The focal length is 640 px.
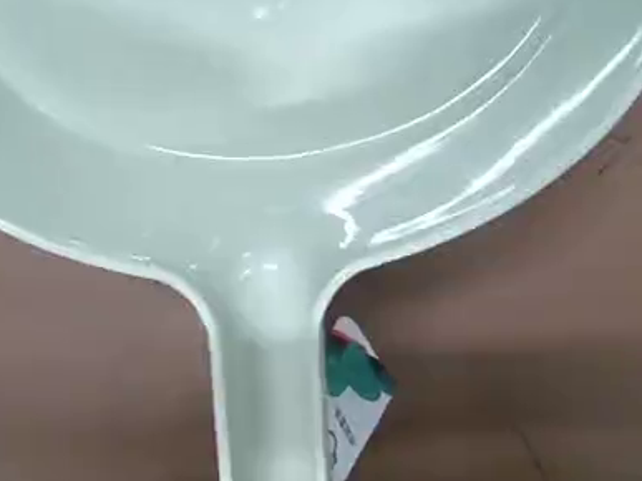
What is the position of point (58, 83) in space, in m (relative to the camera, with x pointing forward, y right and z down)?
(0.198, -0.082, -0.049)

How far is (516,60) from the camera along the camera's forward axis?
197mm

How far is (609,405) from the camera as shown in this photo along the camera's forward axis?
0.255 m

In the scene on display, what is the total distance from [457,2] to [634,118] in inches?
2.79

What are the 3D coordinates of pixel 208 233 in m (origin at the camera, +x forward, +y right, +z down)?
(0.183, -0.033, -0.002)

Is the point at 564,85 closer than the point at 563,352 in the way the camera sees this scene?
Yes

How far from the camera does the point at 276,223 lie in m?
0.190

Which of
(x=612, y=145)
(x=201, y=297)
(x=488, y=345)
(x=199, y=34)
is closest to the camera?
(x=201, y=297)

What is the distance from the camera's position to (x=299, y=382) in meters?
0.172

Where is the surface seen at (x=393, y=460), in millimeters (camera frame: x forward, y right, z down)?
(261, 30, 90)

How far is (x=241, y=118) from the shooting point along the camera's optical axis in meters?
0.205

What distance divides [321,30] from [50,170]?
0.297 feet

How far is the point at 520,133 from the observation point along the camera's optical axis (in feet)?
0.604

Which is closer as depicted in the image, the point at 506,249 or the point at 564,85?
the point at 564,85

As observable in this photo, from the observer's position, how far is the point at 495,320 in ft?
0.788

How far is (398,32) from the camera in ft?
0.654

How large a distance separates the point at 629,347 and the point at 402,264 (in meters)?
0.094

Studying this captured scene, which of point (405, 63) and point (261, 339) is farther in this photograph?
point (405, 63)

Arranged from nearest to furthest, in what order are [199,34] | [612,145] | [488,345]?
[199,34], [612,145], [488,345]

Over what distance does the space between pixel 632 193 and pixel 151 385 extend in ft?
0.614

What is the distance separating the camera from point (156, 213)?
7.26 inches

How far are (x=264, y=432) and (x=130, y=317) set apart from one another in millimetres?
85

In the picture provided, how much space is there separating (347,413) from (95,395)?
0.331 ft
